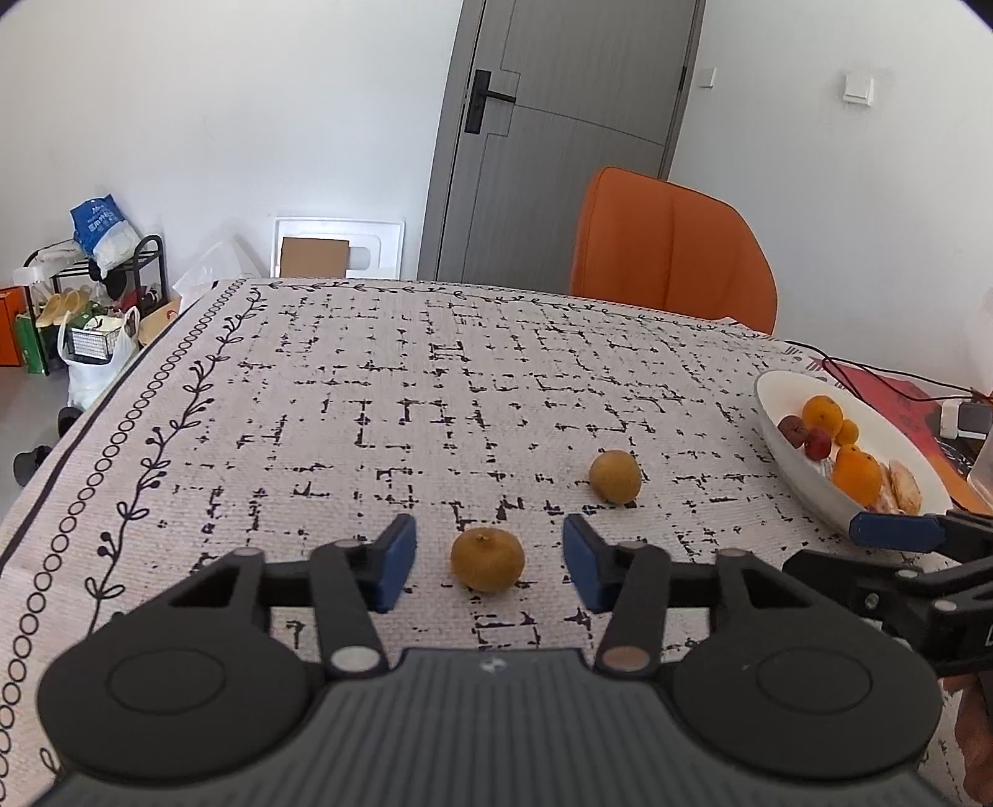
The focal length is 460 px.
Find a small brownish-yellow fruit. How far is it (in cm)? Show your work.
Position in the image: (488, 559)
Edges: (451, 547), (522, 571)
Span in the image = √((522 - 451)² + (571 - 547)²) = 75 px
True span ≈ 2.9 cm
Depth = focal length × true span / span in the image = 460 × 2.9 / 75 = 17.8 cm
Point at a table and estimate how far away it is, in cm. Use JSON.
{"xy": [311, 404], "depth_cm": 24.8}
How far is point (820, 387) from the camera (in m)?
0.338
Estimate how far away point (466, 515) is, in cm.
20.1
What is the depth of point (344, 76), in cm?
116.1
